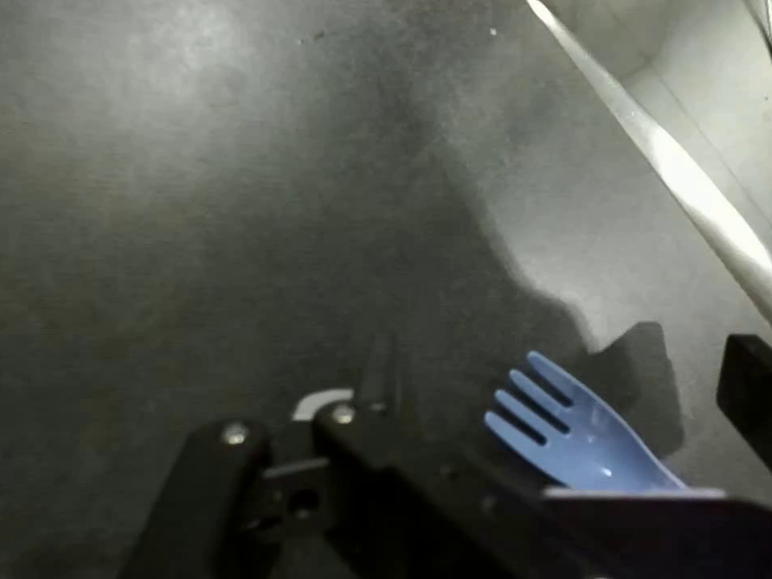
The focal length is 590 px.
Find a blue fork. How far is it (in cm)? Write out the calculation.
Position in the image: (597, 457)
Edge pixels: (558, 480), (613, 411)
Span in pixels = √((613 − 558)² + (480 − 411)²) = 88 px
True span ≈ 2.6 cm
Distance from the camera = focal length × true span ÷ span in pixels = 590 × 2.6 ÷ 88 = 17.4 cm
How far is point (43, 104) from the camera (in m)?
0.155
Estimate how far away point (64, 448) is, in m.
0.154
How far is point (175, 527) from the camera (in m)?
0.084
